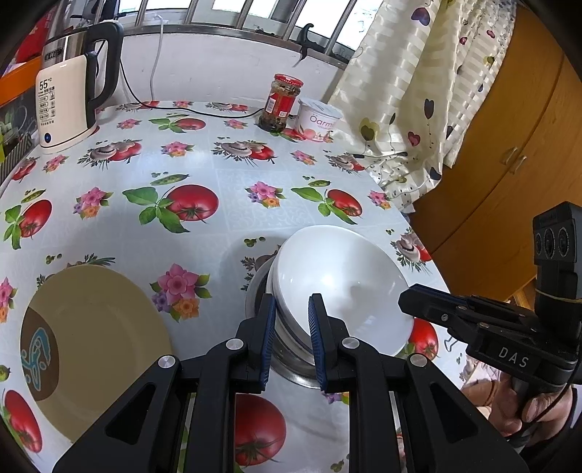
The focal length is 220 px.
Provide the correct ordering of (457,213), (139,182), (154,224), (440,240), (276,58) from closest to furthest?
1. (154,224)
2. (139,182)
3. (276,58)
4. (457,213)
5. (440,240)

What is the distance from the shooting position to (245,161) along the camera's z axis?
1.162 ft

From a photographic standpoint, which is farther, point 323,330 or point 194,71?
point 194,71

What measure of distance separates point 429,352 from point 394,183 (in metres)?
0.519

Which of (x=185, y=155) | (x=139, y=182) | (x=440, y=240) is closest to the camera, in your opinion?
(x=139, y=182)

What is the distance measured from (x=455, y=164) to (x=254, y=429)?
1.132m

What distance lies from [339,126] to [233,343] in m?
0.698

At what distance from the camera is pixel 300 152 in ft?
1.453

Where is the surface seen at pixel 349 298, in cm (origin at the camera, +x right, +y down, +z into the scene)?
(5.1, 4.6, 18.0)

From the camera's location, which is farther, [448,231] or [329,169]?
[448,231]

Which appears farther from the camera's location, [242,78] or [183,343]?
[242,78]

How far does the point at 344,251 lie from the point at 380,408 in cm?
14.9

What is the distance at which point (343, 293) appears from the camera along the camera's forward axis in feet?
0.600

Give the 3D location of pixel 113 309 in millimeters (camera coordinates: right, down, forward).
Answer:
(-137, 51, 129)

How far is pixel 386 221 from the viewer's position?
1.278ft

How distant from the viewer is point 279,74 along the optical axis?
0.380 m

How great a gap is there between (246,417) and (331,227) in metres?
0.173

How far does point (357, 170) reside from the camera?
1.586 ft

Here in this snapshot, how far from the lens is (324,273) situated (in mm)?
182

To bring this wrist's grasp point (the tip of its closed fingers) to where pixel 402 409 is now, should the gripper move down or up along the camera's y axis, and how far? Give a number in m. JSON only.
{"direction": "down", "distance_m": 0.024}

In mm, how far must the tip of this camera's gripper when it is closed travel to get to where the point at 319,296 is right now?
22

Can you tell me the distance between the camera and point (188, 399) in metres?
0.063

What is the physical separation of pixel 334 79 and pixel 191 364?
79.0 cm

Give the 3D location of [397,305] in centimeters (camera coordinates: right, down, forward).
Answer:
(8.6, 4.9, 15.9)

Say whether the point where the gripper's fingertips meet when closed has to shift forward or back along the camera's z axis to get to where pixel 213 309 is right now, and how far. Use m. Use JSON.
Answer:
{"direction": "forward", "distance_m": 0.058}

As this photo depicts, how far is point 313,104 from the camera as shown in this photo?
477mm

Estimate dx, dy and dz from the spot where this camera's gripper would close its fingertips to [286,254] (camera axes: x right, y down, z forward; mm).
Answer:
(-2, -28, 18)
